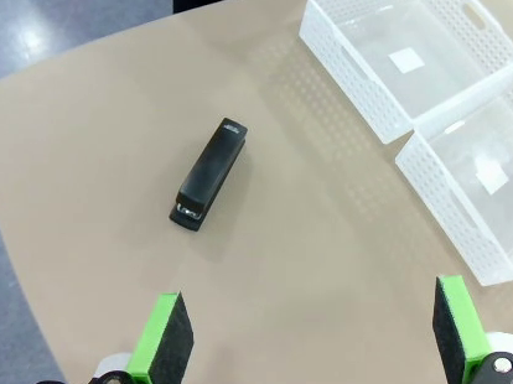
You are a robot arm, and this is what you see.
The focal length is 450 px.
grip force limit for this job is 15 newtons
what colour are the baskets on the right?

they're white.

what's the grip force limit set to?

15 newtons

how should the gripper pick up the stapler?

grip it across its narrow sides

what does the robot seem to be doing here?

it looks like it's about to pick up the stapler, maybe to put it in one of the baskets.

Estimate the physical length of the stapler at column 211, row 172 from the picture.

Based on the photo, the length of the stapler at column 211, row 172 is estimated at 0.12 m.

Please check if the stapler at column 211, row 172's width goes beyond 0.07 m. Reply YES or NO.

NO

